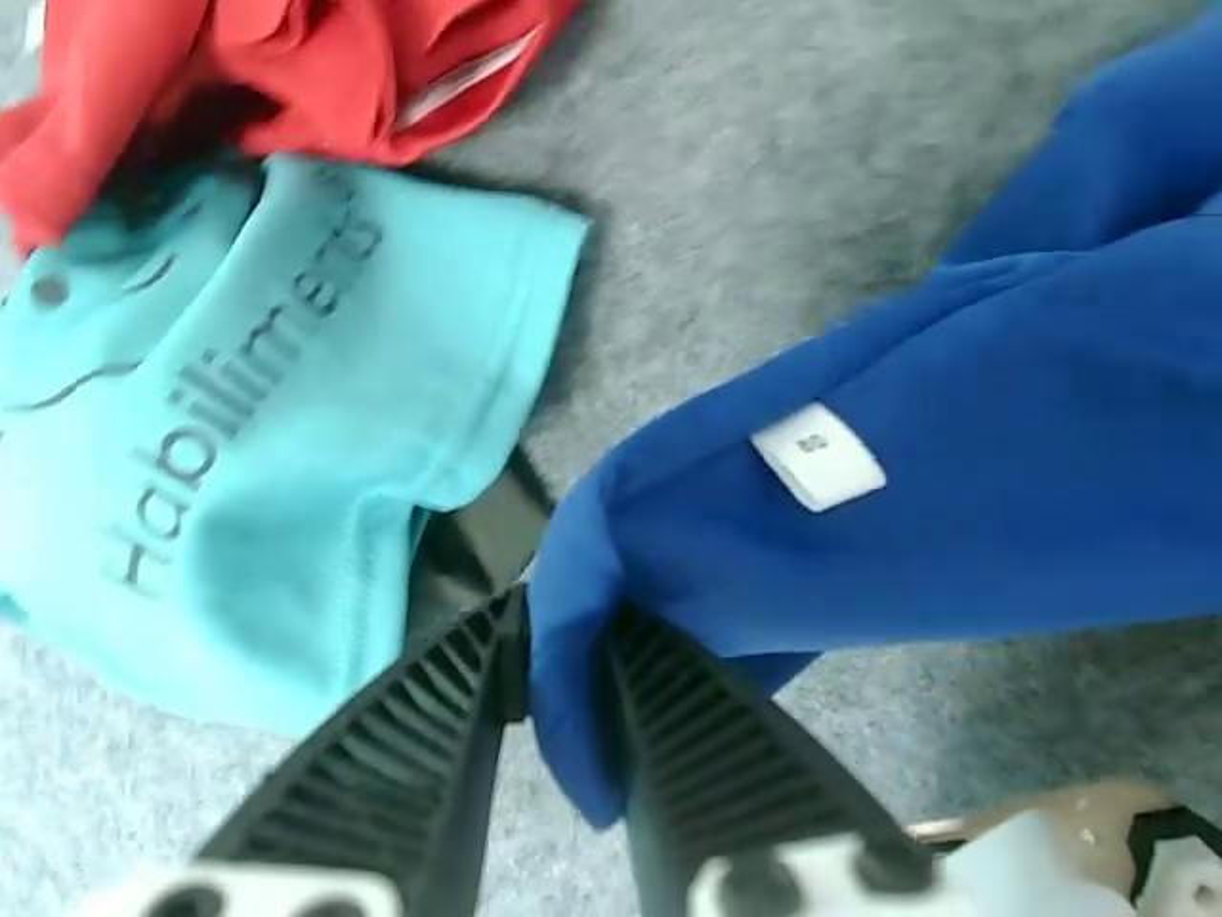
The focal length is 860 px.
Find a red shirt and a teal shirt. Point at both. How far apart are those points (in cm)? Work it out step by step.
Red shirt: pixel (251, 79), depth ≈ 23.6 cm
Teal shirt: pixel (251, 440), depth ≈ 20.5 cm
Offset across the image ≈ 10.0 cm
Depth offset = 23.6 - 20.5 = 3.1 cm
Straight-line distance = √(offset across the image² + depth offset²) = √(10.0² + 3.1²) = 10.5 cm
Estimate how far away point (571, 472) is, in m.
0.264
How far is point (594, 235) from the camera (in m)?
0.261
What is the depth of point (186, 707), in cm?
24.3
